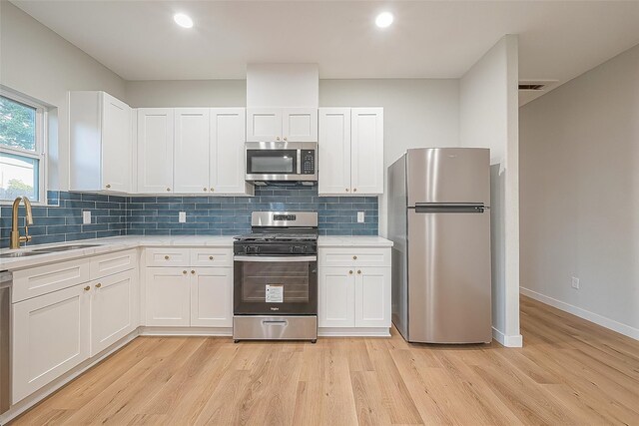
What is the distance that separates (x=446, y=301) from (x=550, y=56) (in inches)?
102

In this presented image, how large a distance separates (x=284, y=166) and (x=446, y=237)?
63.6 inches

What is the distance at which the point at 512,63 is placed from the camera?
2654 mm

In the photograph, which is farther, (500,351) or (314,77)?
(314,77)

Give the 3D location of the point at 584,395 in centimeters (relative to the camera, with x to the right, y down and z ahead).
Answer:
(166, 114, 193)

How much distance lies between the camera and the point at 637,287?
9.11 ft

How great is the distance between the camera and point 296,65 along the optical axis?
3.14m

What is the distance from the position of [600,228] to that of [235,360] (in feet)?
12.2

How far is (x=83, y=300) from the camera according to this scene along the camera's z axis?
6.99 ft

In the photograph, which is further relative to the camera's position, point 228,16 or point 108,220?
point 108,220

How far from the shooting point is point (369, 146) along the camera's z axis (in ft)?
10.2

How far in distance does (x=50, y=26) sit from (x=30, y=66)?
41 cm

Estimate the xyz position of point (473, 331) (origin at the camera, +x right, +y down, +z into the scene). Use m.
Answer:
(1.30, 1.00, 2.59)

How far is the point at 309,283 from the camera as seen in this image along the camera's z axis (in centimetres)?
271

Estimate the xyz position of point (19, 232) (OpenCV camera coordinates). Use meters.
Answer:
(-2.20, 0.15, 2.26)

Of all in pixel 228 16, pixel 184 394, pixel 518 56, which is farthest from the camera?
pixel 518 56

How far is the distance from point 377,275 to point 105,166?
263 cm

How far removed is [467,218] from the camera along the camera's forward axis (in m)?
2.58

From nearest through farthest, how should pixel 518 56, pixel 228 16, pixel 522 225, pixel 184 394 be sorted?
pixel 184 394
pixel 228 16
pixel 518 56
pixel 522 225

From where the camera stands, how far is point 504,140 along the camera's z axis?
2660 mm

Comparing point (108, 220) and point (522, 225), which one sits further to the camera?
point (522, 225)

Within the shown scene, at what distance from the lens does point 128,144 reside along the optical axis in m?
3.07

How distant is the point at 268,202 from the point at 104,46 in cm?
206
